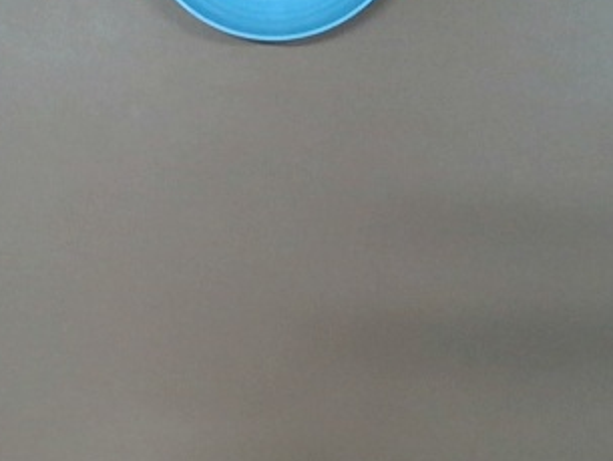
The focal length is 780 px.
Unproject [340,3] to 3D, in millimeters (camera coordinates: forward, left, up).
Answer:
(561, -23, 162)

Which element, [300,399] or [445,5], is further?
[300,399]

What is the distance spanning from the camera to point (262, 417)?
627 millimetres

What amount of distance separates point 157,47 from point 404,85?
186 millimetres

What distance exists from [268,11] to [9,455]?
41.3cm

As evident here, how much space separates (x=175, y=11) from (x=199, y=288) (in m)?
0.211

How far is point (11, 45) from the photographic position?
22.39 inches

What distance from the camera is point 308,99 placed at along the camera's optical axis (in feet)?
1.923

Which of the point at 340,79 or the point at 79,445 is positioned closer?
the point at 340,79

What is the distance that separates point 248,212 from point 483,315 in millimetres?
200

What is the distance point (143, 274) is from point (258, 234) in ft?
0.313

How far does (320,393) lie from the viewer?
2.053 feet

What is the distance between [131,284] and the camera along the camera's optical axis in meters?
0.604

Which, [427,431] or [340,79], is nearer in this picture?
[340,79]

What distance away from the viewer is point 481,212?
0.607 metres

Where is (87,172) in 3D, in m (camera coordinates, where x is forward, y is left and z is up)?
(0.587, 0.169, 0.045)

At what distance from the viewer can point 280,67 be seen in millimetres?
581

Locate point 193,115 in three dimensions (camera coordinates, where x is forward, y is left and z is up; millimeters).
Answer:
(584, 86, 86)

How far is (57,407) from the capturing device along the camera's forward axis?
0.618 m

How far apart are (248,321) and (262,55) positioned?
20.4cm

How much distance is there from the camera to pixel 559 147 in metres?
0.602
